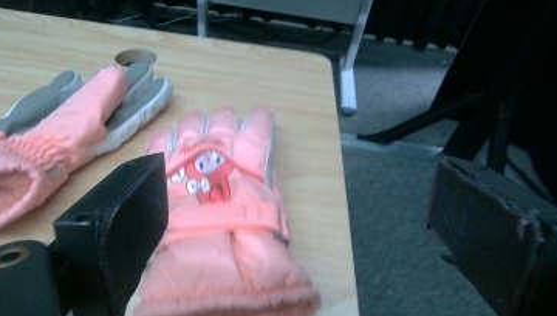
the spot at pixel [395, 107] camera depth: 1.54 meters
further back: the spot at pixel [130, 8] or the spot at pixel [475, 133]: The spot at pixel [130, 8]
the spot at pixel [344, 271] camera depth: 0.24 meters
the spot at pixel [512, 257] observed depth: 0.07 meters
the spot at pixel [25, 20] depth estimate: 0.45 meters
